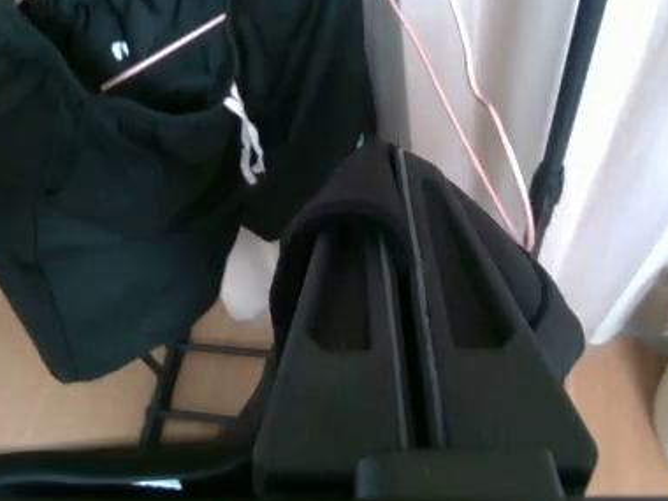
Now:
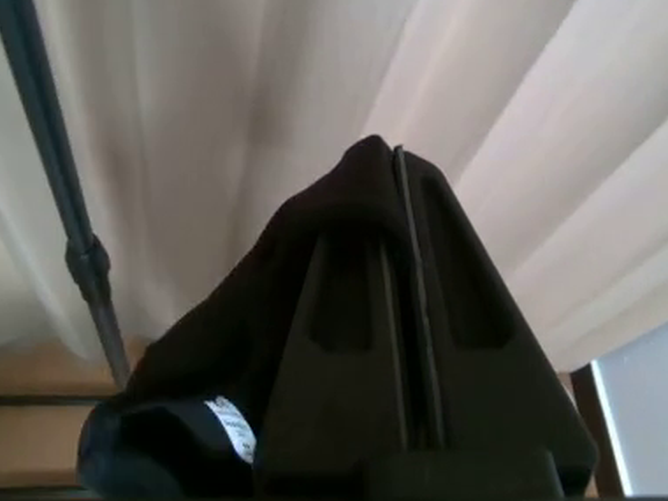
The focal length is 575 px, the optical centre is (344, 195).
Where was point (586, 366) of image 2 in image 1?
out of view
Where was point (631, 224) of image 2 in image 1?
out of view
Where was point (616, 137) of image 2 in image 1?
out of view
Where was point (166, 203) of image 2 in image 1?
hidden
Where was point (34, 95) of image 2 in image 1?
[589, 24]
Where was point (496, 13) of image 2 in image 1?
out of view
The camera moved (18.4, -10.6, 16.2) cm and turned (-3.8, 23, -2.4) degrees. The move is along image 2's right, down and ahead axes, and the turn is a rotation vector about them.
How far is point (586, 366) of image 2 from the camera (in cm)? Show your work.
Match in image 1: out of view, so can't triangulate
Estimated depth ≈ 137.4 cm
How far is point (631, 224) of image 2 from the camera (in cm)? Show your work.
Match in image 1: out of view, so can't triangulate
Estimated depth ≈ 84.3 cm
